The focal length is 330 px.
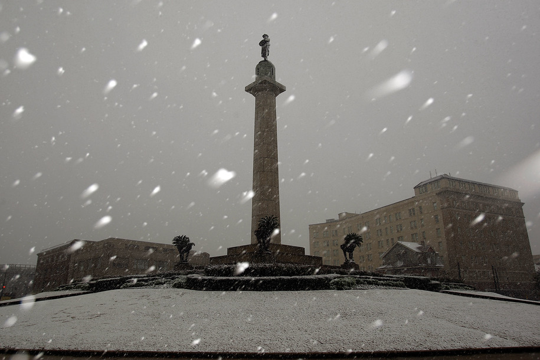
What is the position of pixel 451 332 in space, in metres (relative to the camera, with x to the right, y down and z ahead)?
(4.50, 3.78, 8.19)

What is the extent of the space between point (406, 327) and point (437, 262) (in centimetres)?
3885

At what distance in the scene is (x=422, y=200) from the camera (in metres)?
58.2

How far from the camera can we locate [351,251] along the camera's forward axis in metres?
26.9

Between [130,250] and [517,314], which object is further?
[130,250]

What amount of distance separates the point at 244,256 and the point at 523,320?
15.0 meters

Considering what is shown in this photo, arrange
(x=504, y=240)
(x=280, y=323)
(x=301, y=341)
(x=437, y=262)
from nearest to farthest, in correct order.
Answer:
(x=301, y=341), (x=280, y=323), (x=437, y=262), (x=504, y=240)

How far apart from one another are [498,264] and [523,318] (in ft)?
185

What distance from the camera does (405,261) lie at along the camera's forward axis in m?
43.7

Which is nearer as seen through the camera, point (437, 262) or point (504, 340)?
point (504, 340)

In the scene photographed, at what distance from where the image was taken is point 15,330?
8.91 m

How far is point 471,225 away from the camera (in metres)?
56.0

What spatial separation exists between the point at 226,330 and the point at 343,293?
6.91 m

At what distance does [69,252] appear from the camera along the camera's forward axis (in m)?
64.6

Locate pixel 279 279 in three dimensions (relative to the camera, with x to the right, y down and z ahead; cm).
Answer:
(42, 443, 1471)

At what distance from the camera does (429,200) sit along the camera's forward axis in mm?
56688

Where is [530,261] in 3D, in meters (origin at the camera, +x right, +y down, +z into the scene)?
(48.92, 15.33, 62.00)

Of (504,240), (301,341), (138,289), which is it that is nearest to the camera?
(301,341)

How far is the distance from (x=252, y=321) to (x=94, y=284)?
15813 millimetres

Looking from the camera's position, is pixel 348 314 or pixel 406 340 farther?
pixel 348 314

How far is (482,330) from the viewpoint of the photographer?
339 inches

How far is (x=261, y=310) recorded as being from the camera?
10234 millimetres

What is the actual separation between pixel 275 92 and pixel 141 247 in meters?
46.8
